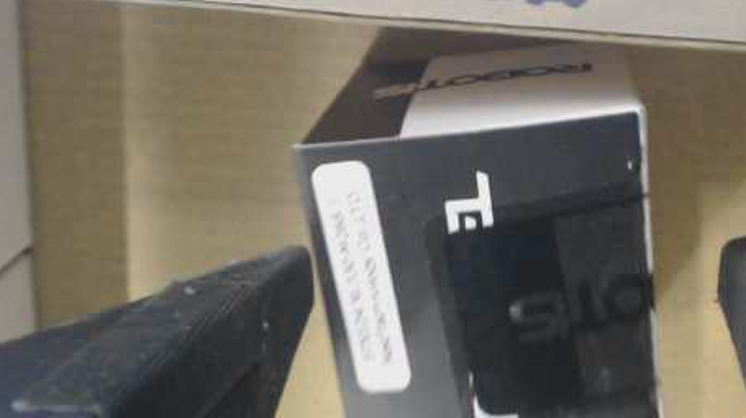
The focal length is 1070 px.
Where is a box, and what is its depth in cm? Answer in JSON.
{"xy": [473, 184], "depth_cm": 14.6}
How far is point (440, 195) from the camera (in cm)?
14.7
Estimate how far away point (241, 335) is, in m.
0.125
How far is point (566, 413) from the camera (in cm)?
15.7
